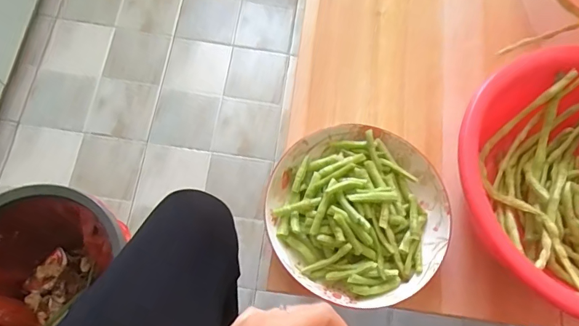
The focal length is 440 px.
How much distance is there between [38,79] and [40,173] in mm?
280

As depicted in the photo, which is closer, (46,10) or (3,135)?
(3,135)

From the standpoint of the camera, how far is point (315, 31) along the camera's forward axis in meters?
0.54

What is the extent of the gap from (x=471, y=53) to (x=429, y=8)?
0.08 meters

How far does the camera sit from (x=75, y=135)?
3.490 feet

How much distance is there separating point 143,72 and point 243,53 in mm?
265

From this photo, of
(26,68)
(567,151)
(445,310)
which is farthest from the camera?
(26,68)

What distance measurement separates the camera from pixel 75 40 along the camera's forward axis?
3.814 feet

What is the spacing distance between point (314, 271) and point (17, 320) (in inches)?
24.49

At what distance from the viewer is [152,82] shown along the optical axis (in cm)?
115.0

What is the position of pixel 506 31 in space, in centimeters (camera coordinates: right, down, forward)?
(27.0, -16.3, 56.3)

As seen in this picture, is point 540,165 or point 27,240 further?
point 27,240

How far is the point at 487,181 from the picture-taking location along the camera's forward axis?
475mm

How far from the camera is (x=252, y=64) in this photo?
115.1cm

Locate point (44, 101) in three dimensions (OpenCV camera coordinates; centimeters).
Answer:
(-62.2, -15.6, 111.4)

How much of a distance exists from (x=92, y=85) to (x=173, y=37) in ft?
0.82

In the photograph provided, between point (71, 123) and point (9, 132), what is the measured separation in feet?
0.51

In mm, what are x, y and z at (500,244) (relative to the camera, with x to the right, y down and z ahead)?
(180, 70, 374)

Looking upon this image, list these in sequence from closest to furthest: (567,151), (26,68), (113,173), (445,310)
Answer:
(445,310)
(567,151)
(113,173)
(26,68)

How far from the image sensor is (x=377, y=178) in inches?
17.06

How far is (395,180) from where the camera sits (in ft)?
1.46

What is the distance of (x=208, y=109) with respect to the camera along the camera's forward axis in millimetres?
1101

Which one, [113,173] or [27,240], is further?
[113,173]
